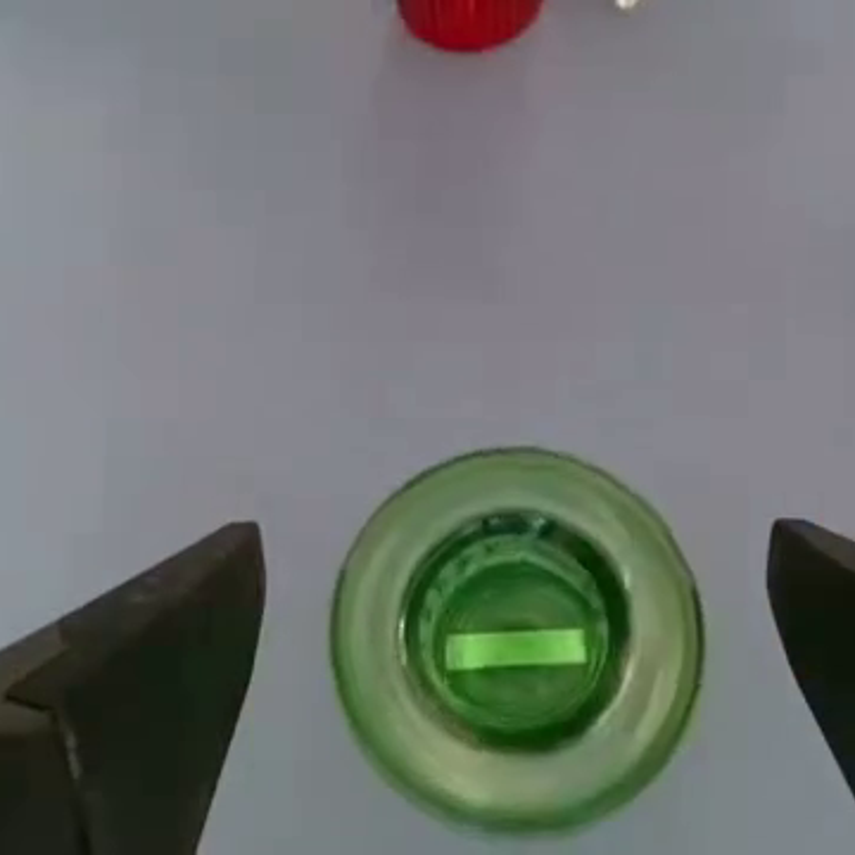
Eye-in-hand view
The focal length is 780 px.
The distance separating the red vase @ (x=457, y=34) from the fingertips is 25 cm.
